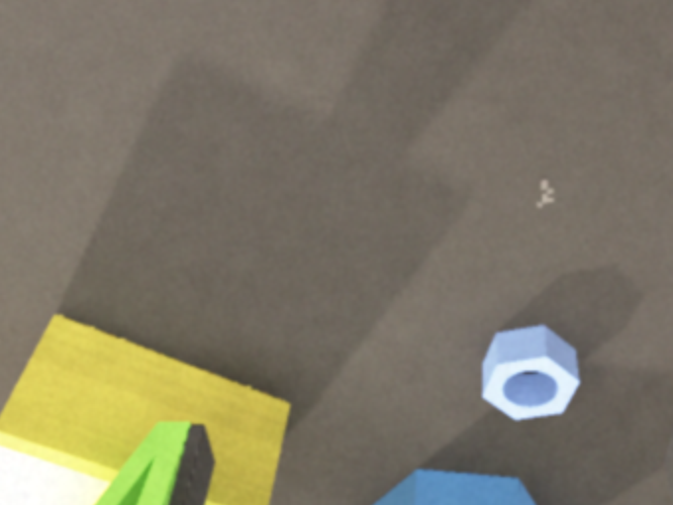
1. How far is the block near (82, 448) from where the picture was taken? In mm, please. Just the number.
124
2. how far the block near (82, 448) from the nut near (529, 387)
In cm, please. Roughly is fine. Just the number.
7
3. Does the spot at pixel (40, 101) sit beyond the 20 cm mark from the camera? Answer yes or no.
no
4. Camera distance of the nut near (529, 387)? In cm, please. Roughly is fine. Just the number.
13
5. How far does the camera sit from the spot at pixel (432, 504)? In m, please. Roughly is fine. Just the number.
0.15
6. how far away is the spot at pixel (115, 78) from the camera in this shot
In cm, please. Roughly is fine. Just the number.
11
